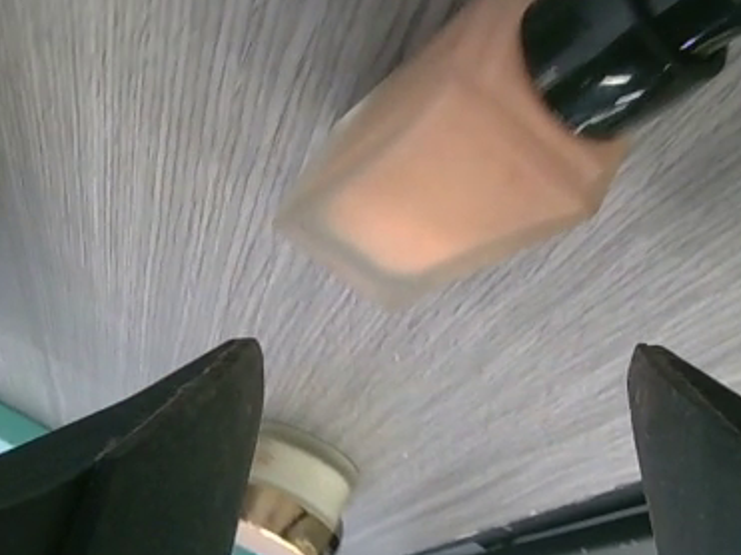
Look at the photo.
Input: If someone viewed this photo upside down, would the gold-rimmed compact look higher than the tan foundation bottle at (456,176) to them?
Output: yes
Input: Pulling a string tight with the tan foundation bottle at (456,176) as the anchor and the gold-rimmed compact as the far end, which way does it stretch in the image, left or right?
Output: left
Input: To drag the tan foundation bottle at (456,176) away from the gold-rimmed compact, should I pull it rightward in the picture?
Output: yes
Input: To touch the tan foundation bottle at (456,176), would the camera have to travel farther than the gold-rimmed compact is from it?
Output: no
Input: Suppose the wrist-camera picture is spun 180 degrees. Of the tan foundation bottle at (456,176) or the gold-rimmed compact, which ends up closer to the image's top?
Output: the gold-rimmed compact
